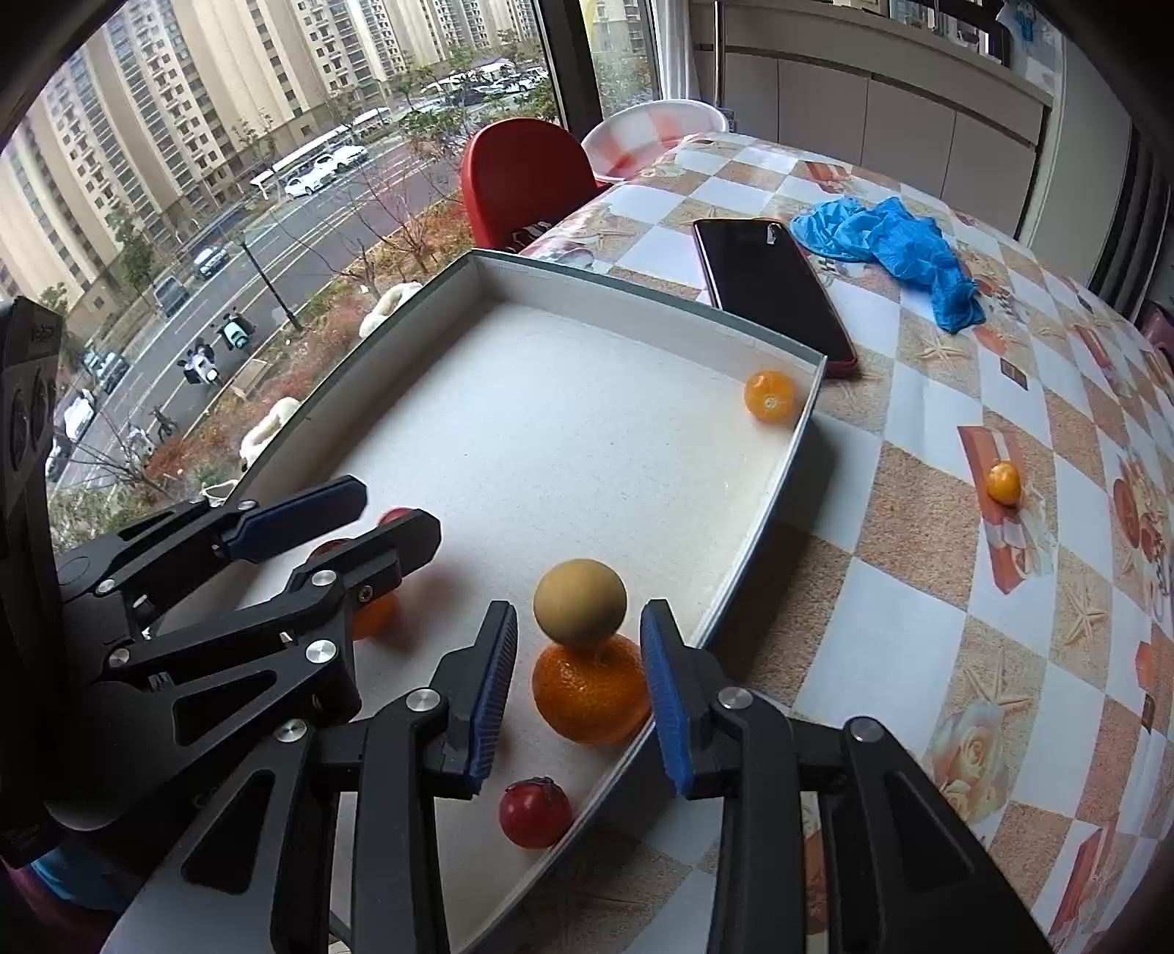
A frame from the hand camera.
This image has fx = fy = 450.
If the round yellow-brown fruit located at [580, 601] were turned to face the phone, would it be facing to the left or right in the photo? right
With image rows numbered from the top starting at zero, is the row number of the round yellow-brown fruit located at [580, 601] larger than that of the phone? yes
Calling sorted(objects, key=lambda o: o.y) on pixel coordinates with y pointing down, which is last, the red fruit located at [536, 816] or the round yellow-brown fruit located at [580, 601]? the red fruit
Scanning the photo from the right edge inward, does the phone show up earlier than the round yellow-brown fruit located at [580, 601]? yes
